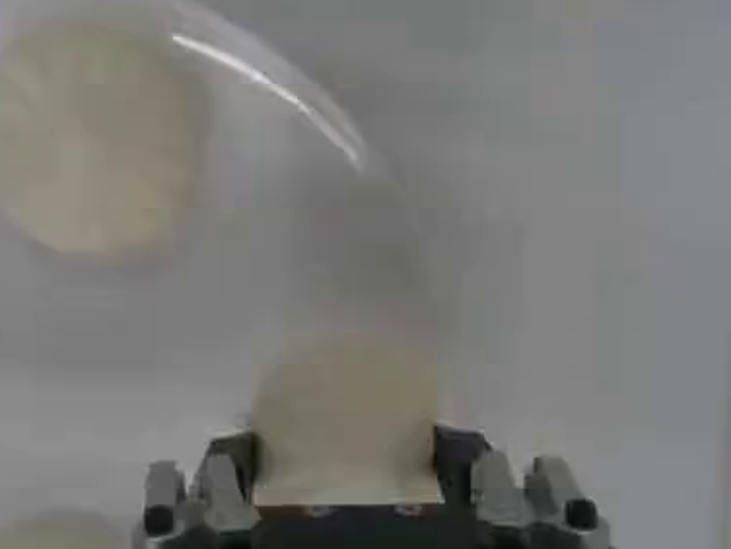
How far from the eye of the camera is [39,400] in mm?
228

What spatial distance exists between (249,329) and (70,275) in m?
0.073

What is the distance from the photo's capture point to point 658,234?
0.342 m

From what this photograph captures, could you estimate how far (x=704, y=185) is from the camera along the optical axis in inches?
14.00

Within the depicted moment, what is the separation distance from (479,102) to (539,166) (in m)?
0.044

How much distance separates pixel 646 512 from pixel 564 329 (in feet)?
0.357

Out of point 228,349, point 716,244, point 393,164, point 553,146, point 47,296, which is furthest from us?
point 716,244

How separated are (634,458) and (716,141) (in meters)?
0.177

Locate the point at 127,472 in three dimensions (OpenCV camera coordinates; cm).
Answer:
(-9.3, 7.7, 23.8)

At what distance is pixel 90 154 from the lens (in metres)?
0.235

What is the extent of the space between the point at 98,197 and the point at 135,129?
30mm

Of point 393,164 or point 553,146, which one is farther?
point 553,146

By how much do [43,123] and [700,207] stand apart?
0.325 metres

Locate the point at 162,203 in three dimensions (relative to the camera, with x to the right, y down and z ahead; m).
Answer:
(-0.080, -0.028, 0.245)

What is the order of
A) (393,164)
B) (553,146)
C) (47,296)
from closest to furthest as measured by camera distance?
(47,296) < (393,164) < (553,146)

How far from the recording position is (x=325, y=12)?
0.281 meters

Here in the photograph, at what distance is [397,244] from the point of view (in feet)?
0.878

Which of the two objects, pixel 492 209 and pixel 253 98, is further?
pixel 492 209

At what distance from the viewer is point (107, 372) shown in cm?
23.7

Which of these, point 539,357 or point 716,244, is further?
point 716,244

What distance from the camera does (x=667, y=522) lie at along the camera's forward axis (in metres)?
0.340

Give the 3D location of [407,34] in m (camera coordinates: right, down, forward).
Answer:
(0.018, -0.109, 0.294)

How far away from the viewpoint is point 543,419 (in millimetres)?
312
